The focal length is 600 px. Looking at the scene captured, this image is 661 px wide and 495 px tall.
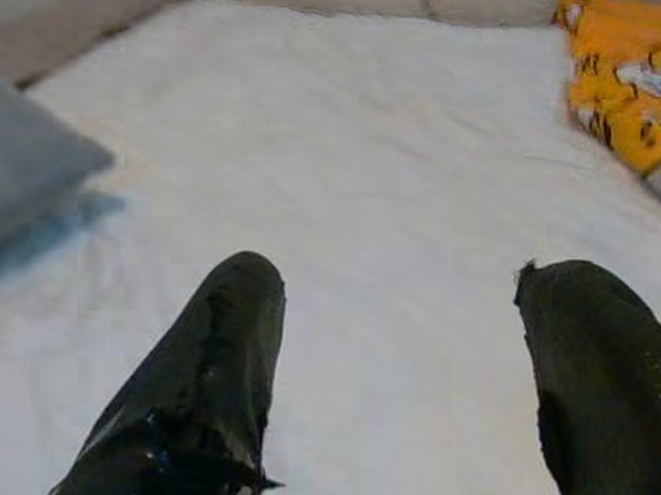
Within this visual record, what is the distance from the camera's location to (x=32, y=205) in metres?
0.417

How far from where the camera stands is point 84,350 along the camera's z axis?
359mm

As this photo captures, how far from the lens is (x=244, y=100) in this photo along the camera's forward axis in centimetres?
68.7

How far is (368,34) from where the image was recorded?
3.024 ft

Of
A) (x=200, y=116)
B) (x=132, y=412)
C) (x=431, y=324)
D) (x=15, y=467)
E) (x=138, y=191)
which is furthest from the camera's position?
(x=200, y=116)

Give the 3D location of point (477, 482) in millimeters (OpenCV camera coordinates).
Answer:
(75, 121, 306)

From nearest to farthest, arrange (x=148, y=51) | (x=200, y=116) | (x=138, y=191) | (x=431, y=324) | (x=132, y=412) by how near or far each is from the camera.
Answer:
(x=132, y=412)
(x=431, y=324)
(x=138, y=191)
(x=200, y=116)
(x=148, y=51)

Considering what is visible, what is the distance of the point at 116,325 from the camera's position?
0.378 meters

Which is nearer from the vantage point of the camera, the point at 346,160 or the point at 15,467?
the point at 15,467

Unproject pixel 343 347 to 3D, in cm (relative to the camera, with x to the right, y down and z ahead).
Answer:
(0.8, 6.3, 37.7)

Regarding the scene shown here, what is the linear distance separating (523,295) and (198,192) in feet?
1.461

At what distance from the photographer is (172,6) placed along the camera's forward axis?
3.155ft

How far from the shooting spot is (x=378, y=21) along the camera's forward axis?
3.210ft

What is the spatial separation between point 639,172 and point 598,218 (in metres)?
0.104

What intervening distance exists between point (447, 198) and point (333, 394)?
256 millimetres

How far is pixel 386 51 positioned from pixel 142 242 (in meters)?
0.539

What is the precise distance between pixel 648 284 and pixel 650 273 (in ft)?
0.056

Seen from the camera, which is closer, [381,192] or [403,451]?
[403,451]

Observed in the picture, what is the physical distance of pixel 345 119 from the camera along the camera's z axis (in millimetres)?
665

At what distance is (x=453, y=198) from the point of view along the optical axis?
21.30 inches

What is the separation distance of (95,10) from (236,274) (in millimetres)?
847

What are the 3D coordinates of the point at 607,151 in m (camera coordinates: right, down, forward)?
(0.301, -0.104, 0.635)

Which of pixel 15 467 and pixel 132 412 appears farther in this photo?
pixel 15 467
